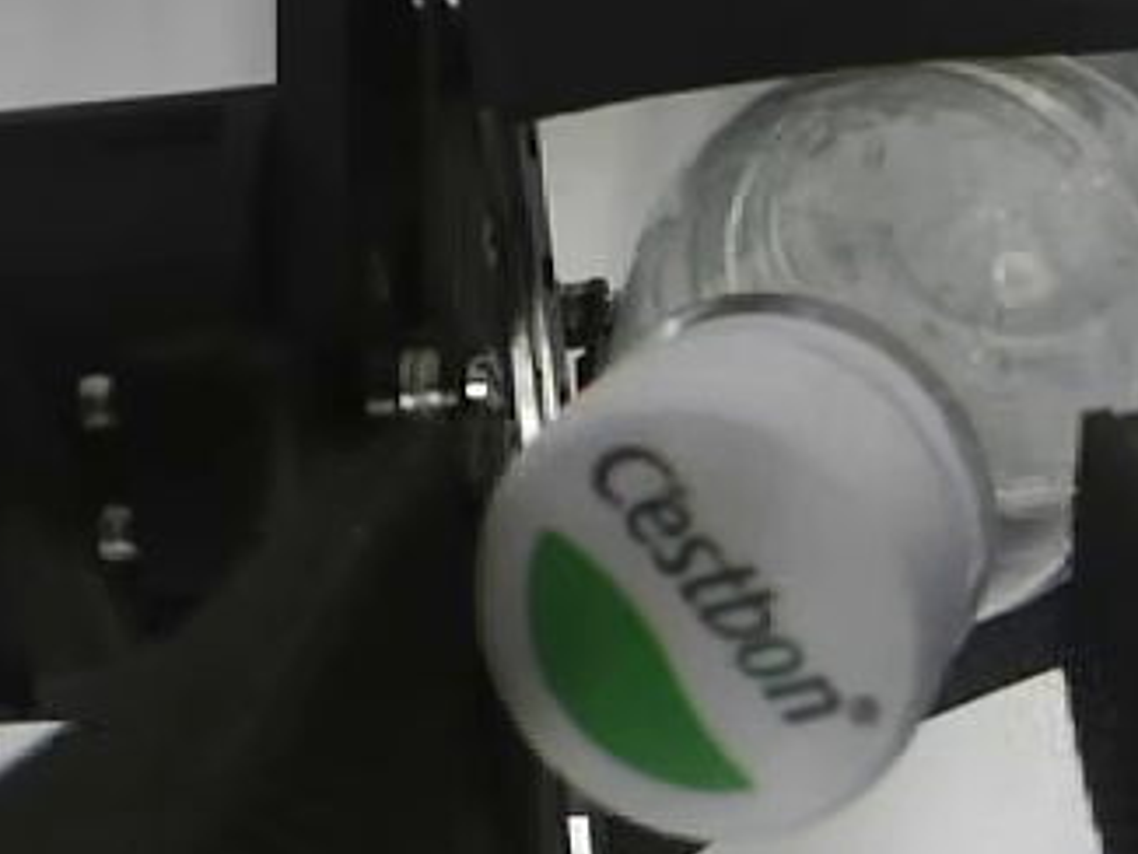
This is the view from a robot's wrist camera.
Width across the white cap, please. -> ~35 millimetres
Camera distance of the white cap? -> ~106 millimetres
